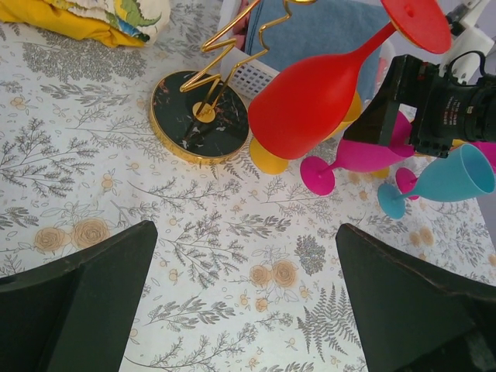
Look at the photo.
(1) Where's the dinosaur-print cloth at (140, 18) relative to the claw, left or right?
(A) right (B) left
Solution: (B)
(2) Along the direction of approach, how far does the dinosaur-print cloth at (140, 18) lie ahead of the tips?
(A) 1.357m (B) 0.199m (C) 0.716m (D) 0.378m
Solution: (D)
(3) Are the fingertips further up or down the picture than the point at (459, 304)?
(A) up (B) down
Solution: (A)
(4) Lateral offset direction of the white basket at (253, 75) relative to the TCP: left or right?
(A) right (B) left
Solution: (A)
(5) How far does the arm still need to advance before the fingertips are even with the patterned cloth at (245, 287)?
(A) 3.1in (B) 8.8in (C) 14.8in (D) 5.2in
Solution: (A)
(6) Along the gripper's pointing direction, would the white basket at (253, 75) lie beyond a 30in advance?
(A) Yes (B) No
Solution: (B)
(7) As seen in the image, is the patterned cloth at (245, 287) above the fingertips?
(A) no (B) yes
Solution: (A)
